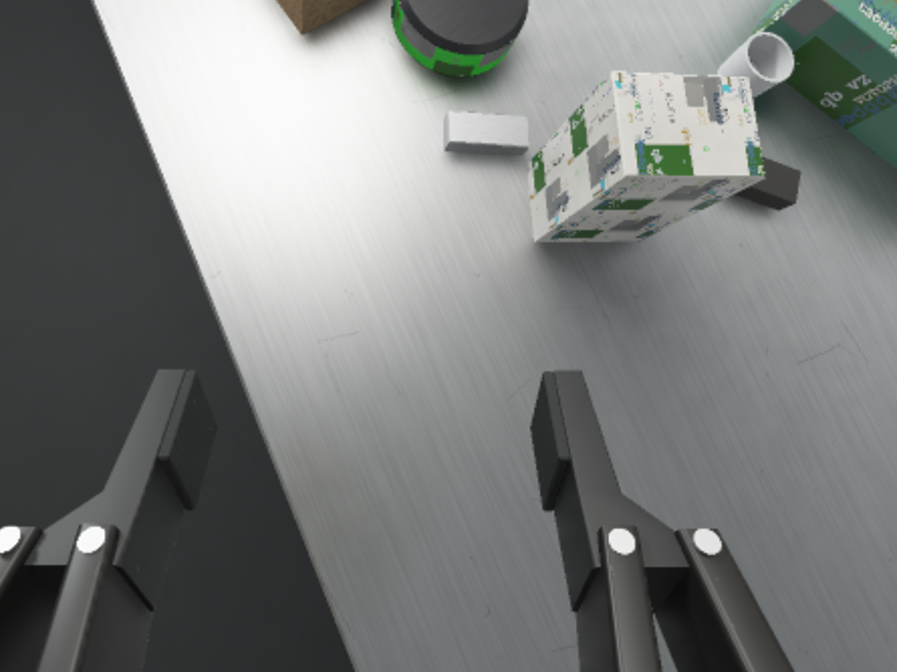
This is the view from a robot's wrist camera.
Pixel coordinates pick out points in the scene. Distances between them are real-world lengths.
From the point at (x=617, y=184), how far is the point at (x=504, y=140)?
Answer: 11.4 cm
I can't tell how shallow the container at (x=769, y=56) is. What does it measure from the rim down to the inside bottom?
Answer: 2.6 cm
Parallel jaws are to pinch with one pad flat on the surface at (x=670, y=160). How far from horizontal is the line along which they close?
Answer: 90°
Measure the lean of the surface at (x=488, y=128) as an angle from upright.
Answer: 90°
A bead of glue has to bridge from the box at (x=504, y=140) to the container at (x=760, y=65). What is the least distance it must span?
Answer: 15.5 cm
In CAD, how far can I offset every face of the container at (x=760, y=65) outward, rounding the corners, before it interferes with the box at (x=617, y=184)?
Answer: 9.6 cm
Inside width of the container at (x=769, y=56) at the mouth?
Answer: 3.3 cm
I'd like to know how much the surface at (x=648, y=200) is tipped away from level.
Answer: 90°
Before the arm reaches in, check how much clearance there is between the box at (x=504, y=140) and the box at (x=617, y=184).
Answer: 0.6 cm
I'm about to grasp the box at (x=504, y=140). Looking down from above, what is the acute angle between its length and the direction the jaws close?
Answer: 1°
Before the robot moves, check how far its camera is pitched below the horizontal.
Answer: 75°
